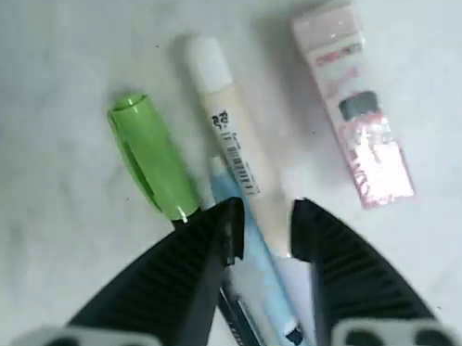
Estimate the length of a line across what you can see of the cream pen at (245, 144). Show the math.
True span ≈ 1.3 cm
Edge pixels: (223, 155), (259, 139)
Span in the image = √((259 - 223)² + (155 - 139)²) = 39 px
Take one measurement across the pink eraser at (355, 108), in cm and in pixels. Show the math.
True span ≈ 6.3 cm
Edge pixels: (319, 8), (389, 201)
Span in the image = √((389 - 319)² + (201 - 8)²) = 205 px
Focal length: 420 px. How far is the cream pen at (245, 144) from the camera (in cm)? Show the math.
Depth = focal length · true span / span in the image = 420 · 1.3 / 39 = 14.0 cm
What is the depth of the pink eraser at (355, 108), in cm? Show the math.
Depth = focal length · true span / span in the image = 420 · 6.3 / 205 = 12.9 cm
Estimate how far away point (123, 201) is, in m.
0.152
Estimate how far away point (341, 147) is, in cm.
12.9
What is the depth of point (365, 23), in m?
0.123
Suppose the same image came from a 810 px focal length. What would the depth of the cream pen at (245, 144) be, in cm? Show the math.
Depth = focal length · true span / span in the image = 810 · 1.3 / 39 = 27.0 cm
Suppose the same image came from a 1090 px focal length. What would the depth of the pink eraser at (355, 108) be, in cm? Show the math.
Depth = focal length · true span / span in the image = 1090 · 6.3 / 205 = 33.5 cm
